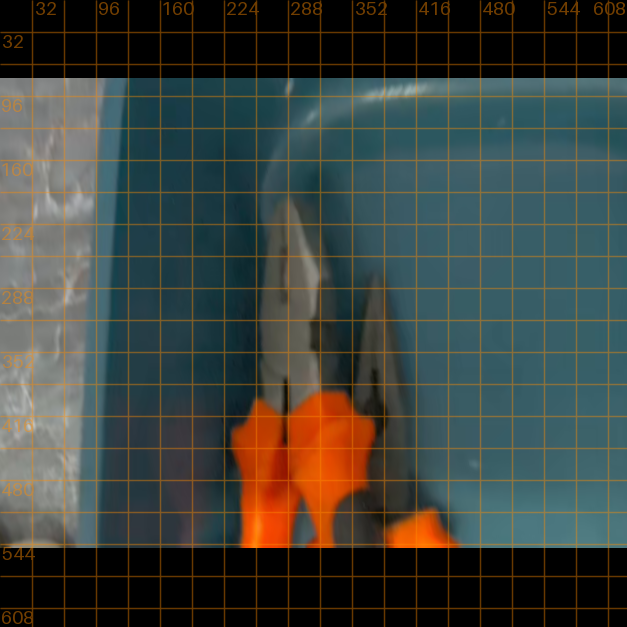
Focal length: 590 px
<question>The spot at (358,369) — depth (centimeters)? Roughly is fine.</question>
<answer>18 centimetres</answer>
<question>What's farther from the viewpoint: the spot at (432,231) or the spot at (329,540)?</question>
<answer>The spot at (432,231)</answer>
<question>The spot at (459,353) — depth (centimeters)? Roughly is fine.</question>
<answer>17 centimetres</answer>
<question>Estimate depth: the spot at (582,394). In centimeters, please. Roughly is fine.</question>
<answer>16 centimetres</answer>
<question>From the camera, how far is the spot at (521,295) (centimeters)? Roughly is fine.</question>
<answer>17 centimetres</answer>
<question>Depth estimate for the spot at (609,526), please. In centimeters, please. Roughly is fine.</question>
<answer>15 centimetres</answer>
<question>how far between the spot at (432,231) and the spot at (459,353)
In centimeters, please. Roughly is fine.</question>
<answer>4 centimetres</answer>
